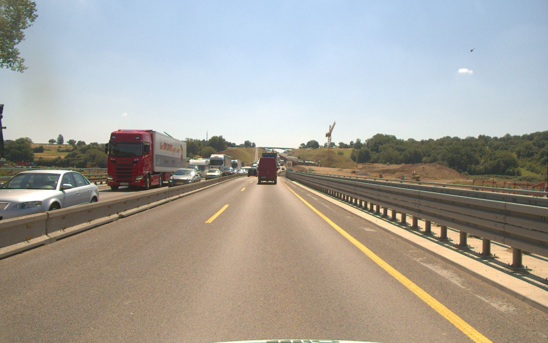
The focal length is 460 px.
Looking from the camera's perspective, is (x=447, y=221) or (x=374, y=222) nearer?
(x=447, y=221)

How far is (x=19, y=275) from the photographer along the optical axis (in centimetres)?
661

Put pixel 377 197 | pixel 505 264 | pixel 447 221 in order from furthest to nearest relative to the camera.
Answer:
pixel 377 197, pixel 447 221, pixel 505 264

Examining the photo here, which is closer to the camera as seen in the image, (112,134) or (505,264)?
(505,264)

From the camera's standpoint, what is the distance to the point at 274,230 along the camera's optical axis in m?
12.0

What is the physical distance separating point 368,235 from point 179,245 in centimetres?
459

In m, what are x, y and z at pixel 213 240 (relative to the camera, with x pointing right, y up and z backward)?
(-1.41, -1.49, -10.02)

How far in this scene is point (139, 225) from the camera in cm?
1256

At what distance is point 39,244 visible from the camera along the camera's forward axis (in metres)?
8.80

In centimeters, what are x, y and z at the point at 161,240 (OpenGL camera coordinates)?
(-252, -146, -989)

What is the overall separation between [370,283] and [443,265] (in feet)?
6.66

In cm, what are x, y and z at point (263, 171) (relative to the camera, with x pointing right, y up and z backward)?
(-153, -30, -4641)

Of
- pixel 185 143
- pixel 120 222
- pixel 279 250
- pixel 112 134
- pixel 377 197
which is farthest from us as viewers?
pixel 185 143

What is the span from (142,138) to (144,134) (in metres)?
0.43

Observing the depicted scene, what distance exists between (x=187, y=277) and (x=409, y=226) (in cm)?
749

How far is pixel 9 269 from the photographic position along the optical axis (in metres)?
6.92

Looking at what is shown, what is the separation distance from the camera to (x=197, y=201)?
2188 centimetres

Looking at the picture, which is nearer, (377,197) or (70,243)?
(70,243)

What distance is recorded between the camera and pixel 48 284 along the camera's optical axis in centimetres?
606

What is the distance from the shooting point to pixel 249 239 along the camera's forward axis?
33.7 feet

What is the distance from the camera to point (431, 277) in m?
6.91

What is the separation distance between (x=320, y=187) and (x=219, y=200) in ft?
38.7

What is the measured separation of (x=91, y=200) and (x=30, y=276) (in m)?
7.43
